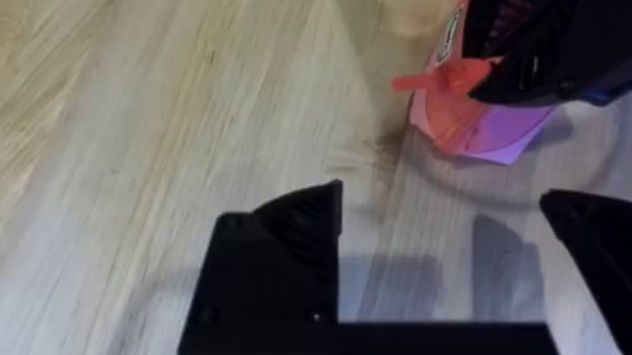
Along the camera's viewing axis, the bag at (486, 128) is 25.9 centimetres out.
In camera coordinates, the spot at pixel (320, 73) has a depth of 31.5 centimetres.
The distance from the spot at pixel (375, 286) to the bag at (486, 128) is 11.8 centimetres.
The z-distance from the camera to the spot at pixel (605, 183) is 29.1 centimetres.
Measured point to point, the spot at pixel (320, 73) and the spot at pixel (398, 150) are 7.8 centimetres apart.
From the lens, the spot at pixel (398, 150) is about 30.0 centimetres away.
